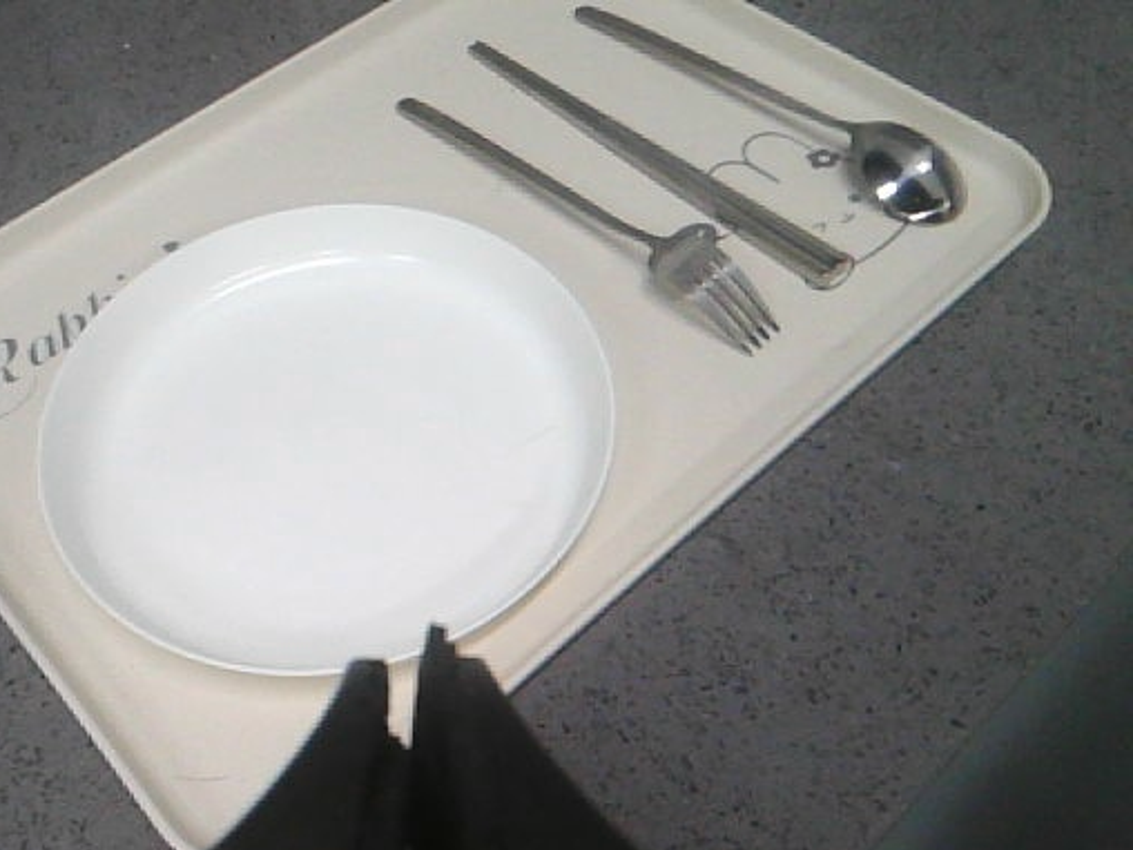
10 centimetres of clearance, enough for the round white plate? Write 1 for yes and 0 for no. 0
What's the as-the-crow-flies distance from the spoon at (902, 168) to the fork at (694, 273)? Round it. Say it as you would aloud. nine centimetres
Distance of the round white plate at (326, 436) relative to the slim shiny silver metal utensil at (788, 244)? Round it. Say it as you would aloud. eighteen centimetres
